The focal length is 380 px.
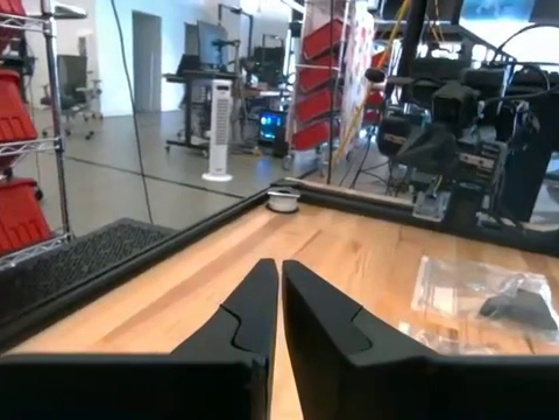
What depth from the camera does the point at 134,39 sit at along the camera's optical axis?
4.543 meters

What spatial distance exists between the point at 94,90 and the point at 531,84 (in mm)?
4733

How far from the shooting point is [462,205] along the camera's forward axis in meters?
0.674

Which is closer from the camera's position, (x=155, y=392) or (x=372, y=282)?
(x=155, y=392)

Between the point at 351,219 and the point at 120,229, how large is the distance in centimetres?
59.0

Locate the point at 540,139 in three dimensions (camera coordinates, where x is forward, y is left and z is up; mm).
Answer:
(642, -418, 113)

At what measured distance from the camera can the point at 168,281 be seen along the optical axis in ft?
1.386

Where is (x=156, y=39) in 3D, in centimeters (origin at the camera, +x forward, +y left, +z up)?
(455.9, 152.9, 211.5)

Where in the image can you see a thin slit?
[278, 274]

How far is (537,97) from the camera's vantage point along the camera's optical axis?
2.035 ft

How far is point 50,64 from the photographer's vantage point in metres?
1.036

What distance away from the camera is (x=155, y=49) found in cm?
459.5

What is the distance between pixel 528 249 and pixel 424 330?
0.327 metres

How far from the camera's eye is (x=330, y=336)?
6.6 cm

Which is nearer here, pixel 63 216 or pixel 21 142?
pixel 21 142

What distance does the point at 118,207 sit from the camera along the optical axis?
253.3 cm

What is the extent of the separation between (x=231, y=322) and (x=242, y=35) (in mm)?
4520

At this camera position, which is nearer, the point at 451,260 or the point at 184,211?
the point at 451,260
